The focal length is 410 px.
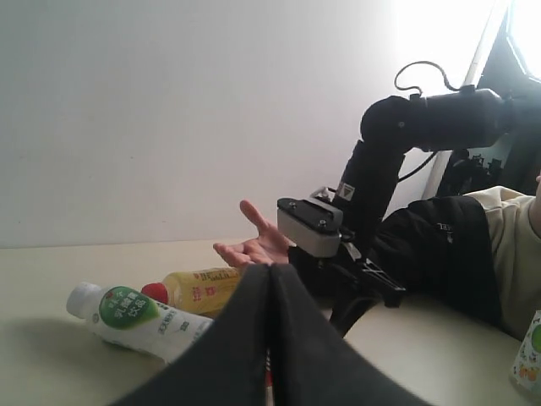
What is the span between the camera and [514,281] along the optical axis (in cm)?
76.6

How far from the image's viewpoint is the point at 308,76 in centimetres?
90.7

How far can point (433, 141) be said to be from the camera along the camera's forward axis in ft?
1.31

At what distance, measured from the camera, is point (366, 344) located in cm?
62.1

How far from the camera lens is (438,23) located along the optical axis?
1.08 metres

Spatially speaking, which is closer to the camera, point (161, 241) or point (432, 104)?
point (432, 104)

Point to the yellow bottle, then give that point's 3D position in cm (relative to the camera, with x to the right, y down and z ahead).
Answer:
(199,286), at (-9.5, 14.1, 57.5)

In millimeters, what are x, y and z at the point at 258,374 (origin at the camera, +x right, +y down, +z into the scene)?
(-2, 31, 68)

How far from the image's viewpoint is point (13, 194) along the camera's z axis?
63.6cm

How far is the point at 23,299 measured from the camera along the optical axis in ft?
1.74

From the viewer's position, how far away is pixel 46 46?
601 mm

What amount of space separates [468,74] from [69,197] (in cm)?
108.8

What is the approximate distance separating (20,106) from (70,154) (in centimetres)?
9.9

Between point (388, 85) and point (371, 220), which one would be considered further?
point (388, 85)

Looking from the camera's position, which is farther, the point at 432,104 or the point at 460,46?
the point at 460,46

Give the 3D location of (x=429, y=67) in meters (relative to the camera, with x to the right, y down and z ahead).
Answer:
(0.435, -0.317, 1.135)

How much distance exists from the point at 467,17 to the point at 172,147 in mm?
895

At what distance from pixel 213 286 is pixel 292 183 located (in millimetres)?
453
